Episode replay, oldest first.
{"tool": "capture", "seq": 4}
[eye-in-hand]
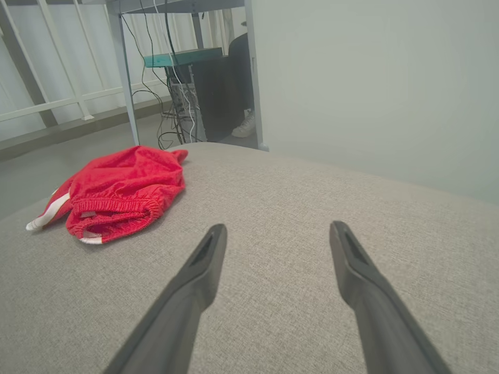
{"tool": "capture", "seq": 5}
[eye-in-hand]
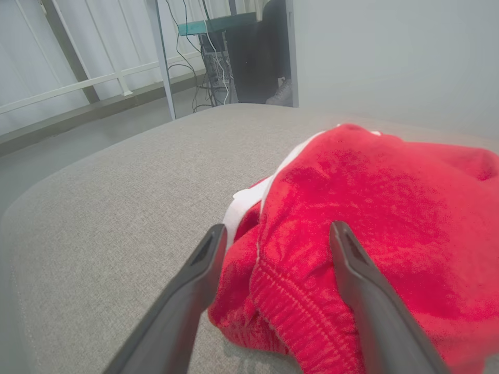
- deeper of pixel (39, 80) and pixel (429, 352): Pixel (39, 80).
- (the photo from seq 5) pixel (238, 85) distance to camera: 1360 mm.
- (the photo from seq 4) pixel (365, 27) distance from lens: 551 mm.
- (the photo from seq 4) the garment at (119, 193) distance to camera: 336 mm.
